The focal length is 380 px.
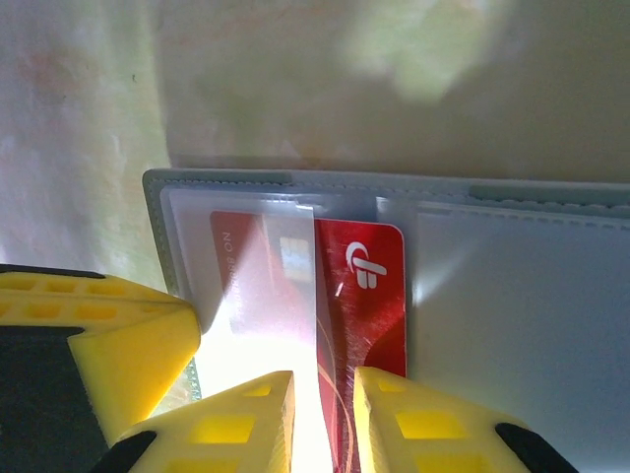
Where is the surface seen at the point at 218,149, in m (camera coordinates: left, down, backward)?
(0.029, -0.025, -0.110)

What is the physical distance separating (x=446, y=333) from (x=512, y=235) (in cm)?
2.6

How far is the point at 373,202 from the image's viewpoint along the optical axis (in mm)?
80

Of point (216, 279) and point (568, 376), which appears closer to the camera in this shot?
point (568, 376)

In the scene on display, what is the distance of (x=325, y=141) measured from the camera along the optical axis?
88 mm

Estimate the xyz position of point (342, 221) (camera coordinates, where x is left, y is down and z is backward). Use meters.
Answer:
(-0.005, -0.003, -0.082)

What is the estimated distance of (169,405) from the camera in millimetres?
181

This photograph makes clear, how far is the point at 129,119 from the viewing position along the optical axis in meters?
0.13

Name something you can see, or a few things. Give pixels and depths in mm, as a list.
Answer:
- grey-blue card holder (512, 325): 74 mm
- red credit card (369, 296): 85 mm

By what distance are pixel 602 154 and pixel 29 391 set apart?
124 mm

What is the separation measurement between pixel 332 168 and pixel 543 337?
0.182 feet

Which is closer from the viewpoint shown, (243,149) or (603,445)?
(603,445)

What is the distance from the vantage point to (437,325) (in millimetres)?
82

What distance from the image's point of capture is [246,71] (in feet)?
0.31

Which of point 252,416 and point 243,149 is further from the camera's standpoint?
point 243,149

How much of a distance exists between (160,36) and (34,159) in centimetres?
12.3

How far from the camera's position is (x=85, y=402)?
9.2 cm

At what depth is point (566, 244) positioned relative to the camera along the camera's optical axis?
0.06m
